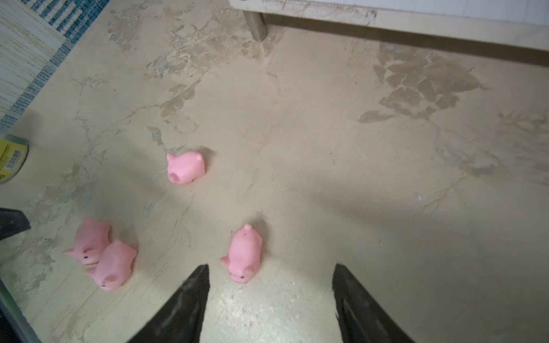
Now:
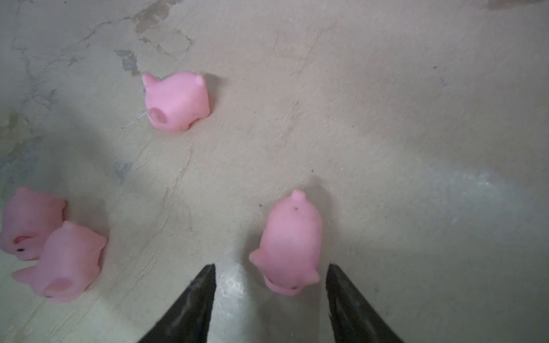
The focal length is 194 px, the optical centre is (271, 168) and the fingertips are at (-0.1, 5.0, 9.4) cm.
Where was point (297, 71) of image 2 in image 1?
[257, 150]
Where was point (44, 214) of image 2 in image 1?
[100, 235]
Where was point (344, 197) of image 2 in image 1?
[278, 227]
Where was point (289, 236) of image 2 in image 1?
[240, 250]
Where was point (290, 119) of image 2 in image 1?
[252, 179]
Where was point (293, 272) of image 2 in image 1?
[241, 268]
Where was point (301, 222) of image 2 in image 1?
[246, 242]
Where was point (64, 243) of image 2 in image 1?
[115, 253]
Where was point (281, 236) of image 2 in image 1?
[236, 250]
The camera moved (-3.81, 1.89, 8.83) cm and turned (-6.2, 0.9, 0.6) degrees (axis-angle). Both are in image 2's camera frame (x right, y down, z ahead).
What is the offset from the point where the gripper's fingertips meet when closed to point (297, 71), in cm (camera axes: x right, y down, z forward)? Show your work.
Same point in image 1: (257, 150)
Lens distortion: small, but non-square pixels can throw off triangulation
Depth ≈ 13.4 cm
Right of the camera ≈ 1.8 cm
Down from the camera ≈ -6.3 cm
Offset = (right, down, depth) − fingertips = (1.8, -6.3, 13.4) − (-0.1, 5.0, 9.4) = (1.9, -11.3, 4.0) cm
If I closed now, would that point be between the fingertips? no
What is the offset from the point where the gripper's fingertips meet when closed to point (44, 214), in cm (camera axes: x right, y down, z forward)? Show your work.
Same point in image 1: (100, 235)
Lens distortion: small
Corrected for the turn = (100, 235) rotated by (6.2, -0.9, -0.6) degrees = (101, 215)
Parallax in x = 101 − 44 = 57 px
Pixels from centre = 101 − 271 = -170 px
Depth = (focal length × move right − pixels from centre × move ahead) / parallax = (194 × (-3.81) − (-170) × 8.83) / 57 = (-739.14 − (-1501.1)) / 57 = 761.96 / 57 = 13.4 cm
Right of the camera ≈ -15.8 cm
Down from the camera ≈ 3.0 cm
Offset = (right, down, depth) − fingertips = (-15.8, 3.0, 13.4) − (-0.1, 5.0, 9.4) = (-15.7, -2.0, 4.0) cm
If I closed now, would that point be between the fingertips? no
